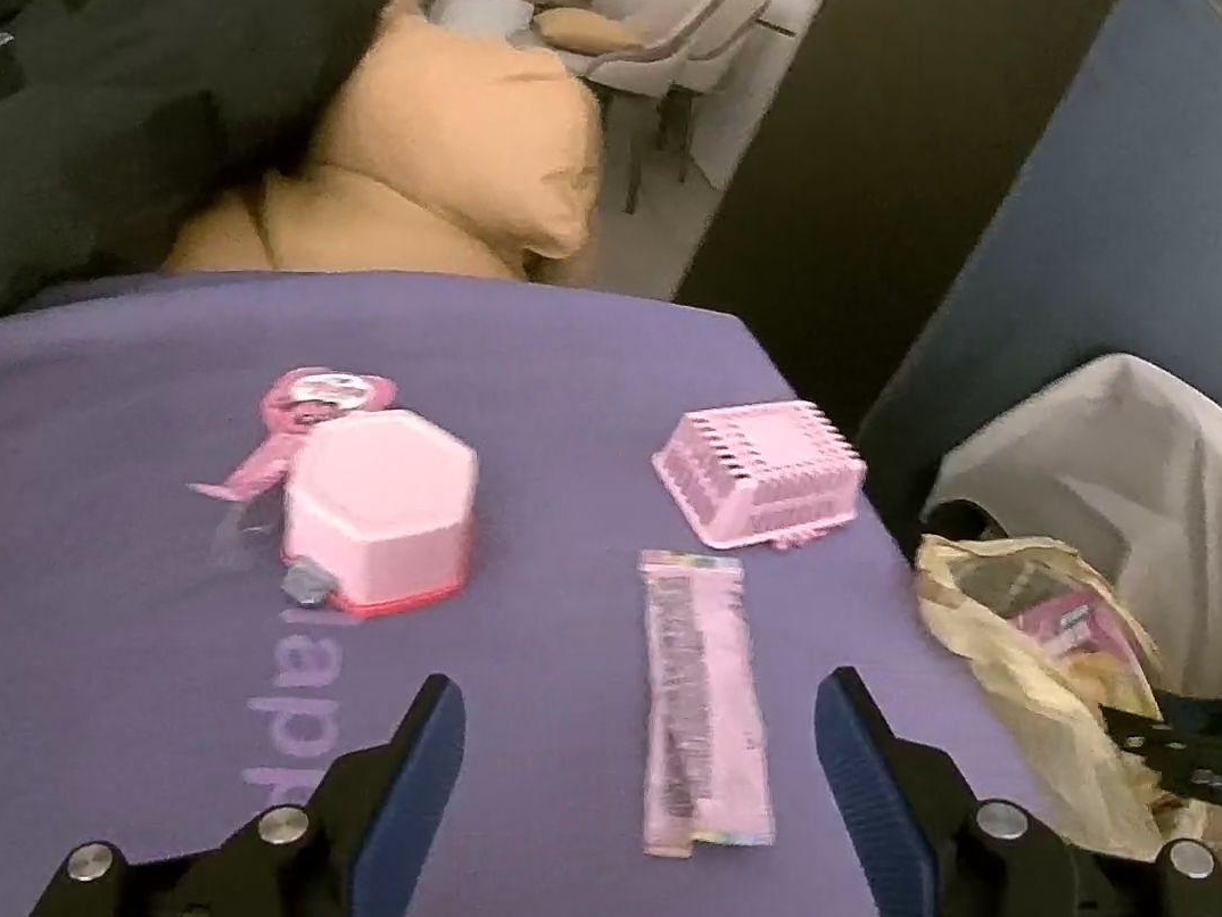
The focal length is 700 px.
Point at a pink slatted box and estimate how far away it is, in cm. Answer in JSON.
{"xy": [766, 472], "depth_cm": 27.4}
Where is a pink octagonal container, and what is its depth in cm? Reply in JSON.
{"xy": [380, 487], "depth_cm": 20.7}
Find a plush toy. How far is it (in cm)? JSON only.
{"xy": [456, 154], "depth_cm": 43.8}
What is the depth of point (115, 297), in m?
0.267
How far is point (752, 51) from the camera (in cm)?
236.7
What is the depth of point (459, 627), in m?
0.221
